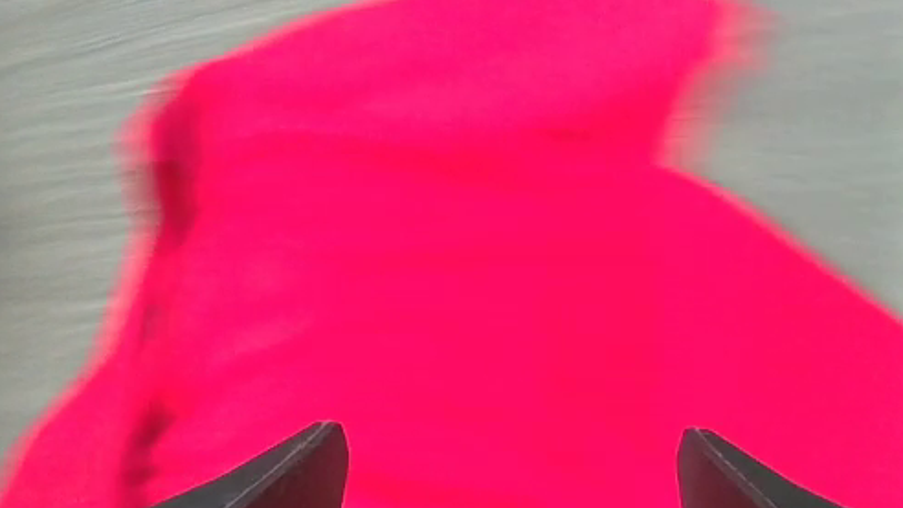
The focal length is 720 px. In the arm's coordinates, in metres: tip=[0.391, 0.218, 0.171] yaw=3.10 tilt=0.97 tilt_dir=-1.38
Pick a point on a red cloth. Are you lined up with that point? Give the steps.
Red cloth: pixel (426, 239)
Going straight down, the gripper lands at: (631, 429)
Offset right in the picture ≈ -0.091 m
Offset up in the picture ≈ 0.082 m
Picture right, in the arm's axes = (cos(yaw), sin(yaw)) = (cos(3.10), sin(3.10)) = (-0.999, 0.042)
Picture up, in the arm's axes = (-sin(yaw), cos(yaw)) = (-0.042, -0.999)
Move = offset right × picture right + offset up × picture up = -0.091 × (-0.999, 0.042) + 0.082 × (-0.042, -0.999) = (0.087, -0.086) m
Goal = tip + move = (0.391, 0.218) + (0.087, -0.086) = (0.478, 0.132) m
Length of the move = √(0.087² + (-0.086)²) = 0.122 m
Lined up (within 0.02 m)? 0.122 ≥ 0.02, so no
